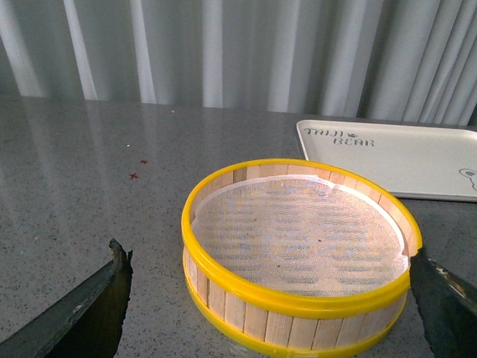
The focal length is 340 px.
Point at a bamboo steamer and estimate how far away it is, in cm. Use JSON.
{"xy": [282, 324], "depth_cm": 23.5}
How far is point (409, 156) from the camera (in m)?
0.59
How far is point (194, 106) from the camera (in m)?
0.77
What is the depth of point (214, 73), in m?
0.72
